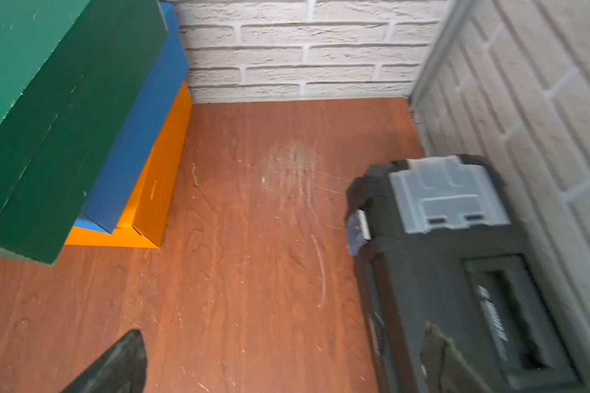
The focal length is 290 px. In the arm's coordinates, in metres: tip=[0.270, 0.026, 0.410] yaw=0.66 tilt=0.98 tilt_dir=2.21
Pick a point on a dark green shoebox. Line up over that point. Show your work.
Dark green shoebox: at (27, 43)
Going straight down, the gripper lands at: (283, 355)
Offset right in the picture ≈ -0.224 m
Offset up in the picture ≈ 0.213 m
Picture right, in the arm's axes = (cos(yaw), sin(yaw)) = (cos(0.66), sin(0.66)) = (0.790, 0.613)
Picture up, in the arm's axes = (-sin(yaw), cos(yaw)) = (-0.613, 0.790)
Move = offset right · picture right + offset up · picture up = -0.224 · (0.790, 0.613) + 0.213 · (-0.613, 0.790) = (-0.308, 0.031) m
Target = tip + move = (0.270, 0.026) + (-0.308, 0.031) = (-0.038, 0.057) m
Distance to move = √((-0.308)² + 0.031²) = 0.310 m
Lined up to begin with (within 0.02 m)? 0.310 ≥ 0.02, so no
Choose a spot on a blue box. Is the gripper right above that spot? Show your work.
Blue box: at (107, 197)
Going straight down, the gripper lands at: (283, 355)
Offset right in the picture ≈ -0.236 m
Offset up in the picture ≈ 0.168 m
Picture right, in the arm's axes = (cos(yaw), sin(yaw)) = (cos(0.66), sin(0.66)) = (0.790, 0.613)
Picture up, in the arm's axes = (-sin(yaw), cos(yaw)) = (-0.613, 0.790)
Move = offset right · picture right + offset up · picture up = -0.236 · (0.790, 0.613) + 0.168 · (-0.613, 0.790) = (-0.289, -0.012) m
Target = tip + move = (0.270, 0.026) + (-0.289, -0.012) = (-0.019, 0.014) m
Distance to move = √((-0.289)² + (-0.012)²) = 0.289 m
Lined up (within 0.02 m)? 0.289 ≥ 0.02, so no
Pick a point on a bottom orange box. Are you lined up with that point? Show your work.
Bottom orange box: at (142, 225)
Going straight down, the gripper lands at: (283, 355)
Offset right in the picture ≈ -0.226 m
Offset up in the picture ≈ 0.165 m
Picture right, in the arm's axes = (cos(yaw), sin(yaw)) = (cos(0.66), sin(0.66)) = (0.790, 0.613)
Picture up, in the arm's axes = (-sin(yaw), cos(yaw)) = (-0.613, 0.790)
Move = offset right · picture right + offset up · picture up = -0.226 · (0.790, 0.613) + 0.165 · (-0.613, 0.790) = (-0.280, -0.008) m
Target = tip + move = (0.270, 0.026) + (-0.280, -0.008) = (-0.010, 0.018) m
Distance to move = √((-0.280)² + (-0.008)²) = 0.280 m
Lined up (within 0.02 m)? 0.280 ≥ 0.02, so no
